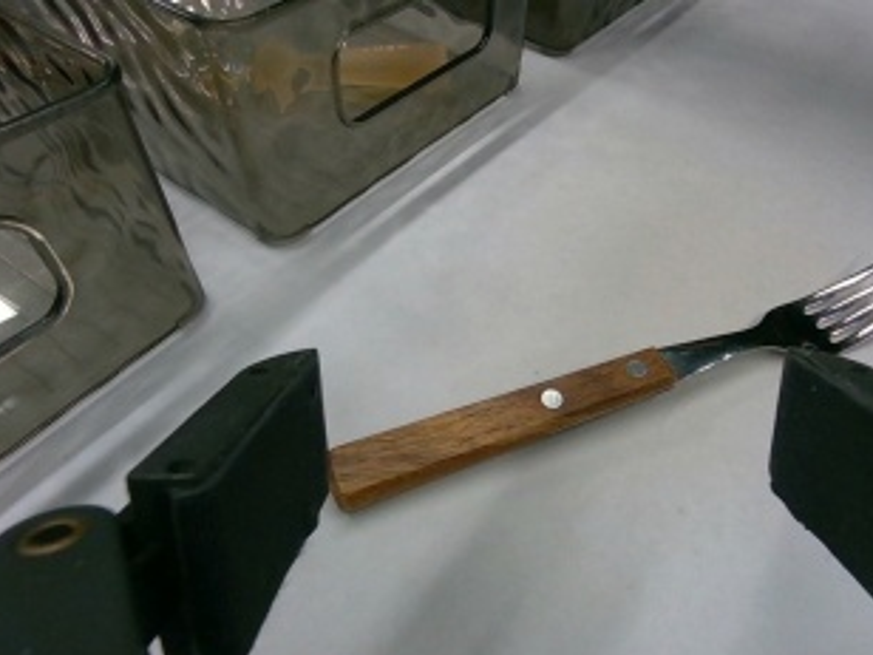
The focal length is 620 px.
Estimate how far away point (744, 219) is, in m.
0.241
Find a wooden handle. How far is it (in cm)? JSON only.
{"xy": [389, 460], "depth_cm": 15.5}
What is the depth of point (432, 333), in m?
0.194
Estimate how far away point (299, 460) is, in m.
0.086
